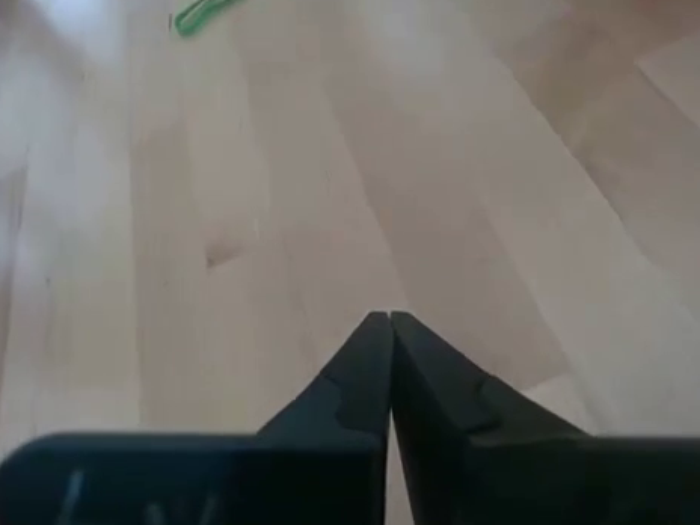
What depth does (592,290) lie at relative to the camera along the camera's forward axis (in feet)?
0.627

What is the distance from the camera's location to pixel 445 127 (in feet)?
0.827

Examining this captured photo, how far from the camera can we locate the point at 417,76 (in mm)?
275

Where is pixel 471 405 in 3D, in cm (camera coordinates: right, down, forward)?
(1.6, 1.9, 6.6)

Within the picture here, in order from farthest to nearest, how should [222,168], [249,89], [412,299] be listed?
1. [249,89]
2. [222,168]
3. [412,299]

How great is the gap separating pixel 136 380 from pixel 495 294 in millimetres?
178

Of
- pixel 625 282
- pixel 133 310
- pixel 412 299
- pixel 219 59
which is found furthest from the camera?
pixel 219 59

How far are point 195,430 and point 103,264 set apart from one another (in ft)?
0.425

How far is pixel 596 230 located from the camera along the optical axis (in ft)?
0.661

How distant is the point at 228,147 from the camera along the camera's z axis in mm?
303

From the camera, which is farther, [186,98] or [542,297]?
[186,98]

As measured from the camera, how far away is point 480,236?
21.8 centimetres

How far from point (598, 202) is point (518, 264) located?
0.140ft

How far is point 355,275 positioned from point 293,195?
6.5 cm

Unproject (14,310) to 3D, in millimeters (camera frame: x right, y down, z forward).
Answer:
(-210, 30, 301)

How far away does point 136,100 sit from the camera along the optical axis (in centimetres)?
36.2

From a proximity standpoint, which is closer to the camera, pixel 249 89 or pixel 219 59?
pixel 249 89

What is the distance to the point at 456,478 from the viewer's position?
0.064 metres

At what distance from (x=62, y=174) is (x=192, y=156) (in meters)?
0.117

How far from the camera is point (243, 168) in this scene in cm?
28.9

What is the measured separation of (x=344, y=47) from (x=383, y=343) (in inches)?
10.54

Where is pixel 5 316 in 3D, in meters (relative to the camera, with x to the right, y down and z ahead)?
(-0.216, 0.034, 0.301)

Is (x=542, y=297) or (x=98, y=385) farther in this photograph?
(x=98, y=385)
